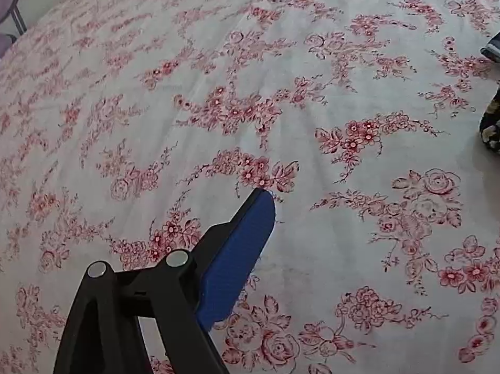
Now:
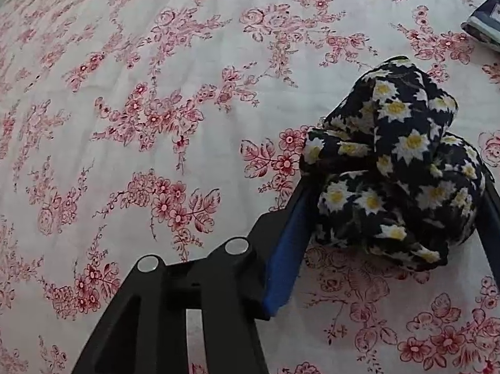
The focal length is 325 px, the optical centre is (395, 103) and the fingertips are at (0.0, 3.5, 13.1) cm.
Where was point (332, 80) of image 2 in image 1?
[383, 89]
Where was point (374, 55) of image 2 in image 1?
[415, 72]
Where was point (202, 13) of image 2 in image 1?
[269, 35]
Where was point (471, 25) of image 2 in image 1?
[489, 50]
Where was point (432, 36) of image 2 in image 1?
[458, 60]
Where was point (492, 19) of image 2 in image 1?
out of view
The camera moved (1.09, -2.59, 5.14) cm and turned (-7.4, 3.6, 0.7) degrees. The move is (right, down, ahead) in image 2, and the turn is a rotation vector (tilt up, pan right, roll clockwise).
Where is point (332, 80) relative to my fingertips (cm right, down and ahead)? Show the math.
In image 1: (383, 89)
Lens distortion: small
Without the rotation = (383, 89) rotated by (7.4, -3.6, -0.7) degrees = (362, 47)
Shift in y = 47 - 80 = -33 px
Pixels from centre = 47 - 103 = -56 px
Depth = (focal length * move down - pixels from centre * move ahead) / shift = (325 * (-2.59) - (-56) * 5.14) / (-33) = (-841.75 - (-287.84)) / (-33) = -553.91 / (-33) = 16.8 cm
Right of the camera = (x - centre x) * depth / focal length = (332 - 395) * 16.8 / 325 = -3.3 cm
Down from the camera = (y - centre y) * depth / focal length = (80 - 103) * 16.8 / 325 = -1.2 cm
Offset = (right, down, depth) - fingertips = (-3.3, -1.2, 16.8) - (0.0, 3.5, 13.1) = (-3.3, -4.7, 3.7) cm
Between the fingers? no
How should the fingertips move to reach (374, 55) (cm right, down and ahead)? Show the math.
In image 1: (415, 72)
Lens distortion: small
Without the rotation = (415, 72) rotated by (7.4, -3.6, -0.7) degrees = (394, 29)
Shift in y = 29 - 55 = -26 px
Pixels from centre = 29 - 103 = -74 px
Depth = (focal length * move down - pixels from centre * move ahead) / shift = (325 * (-2.59) - (-74) * 5.14) / (-26) = (-841.75 - (-380.36)) / (-26) = -461.39 / (-26) = 17.7 cm
Right of the camera = (x - centre x) * depth / focal length = (374 - 395) * 17.7 / 325 = -1.1 cm
Down from the camera = (y - centre y) * depth / focal length = (55 - 103) * 17.7 / 325 = -2.6 cm
Offset = (right, down, depth) - fingertips = (-1.1, -2.6, 17.7) - (0.0, 3.5, 13.1) = (-1.1, -6.1, 4.6) cm
Between the fingers? no
